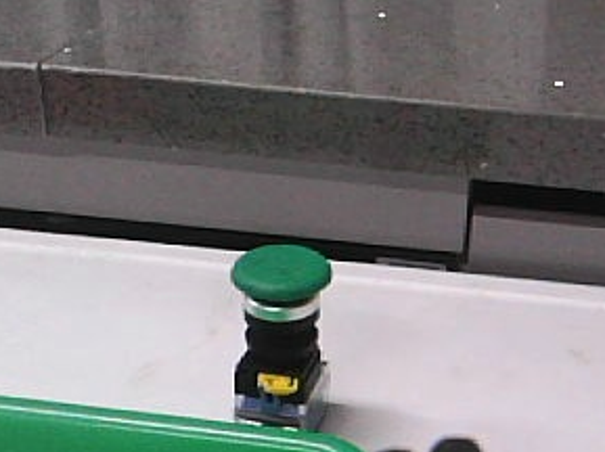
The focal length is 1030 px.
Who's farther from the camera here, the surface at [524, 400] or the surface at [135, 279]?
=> The surface at [135, 279]
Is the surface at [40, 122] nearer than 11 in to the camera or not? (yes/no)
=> No
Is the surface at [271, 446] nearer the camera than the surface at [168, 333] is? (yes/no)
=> Yes
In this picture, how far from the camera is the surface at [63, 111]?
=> 21.7 in
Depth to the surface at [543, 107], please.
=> 19.8 in
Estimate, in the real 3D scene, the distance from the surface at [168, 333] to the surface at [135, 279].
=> 2.3 in
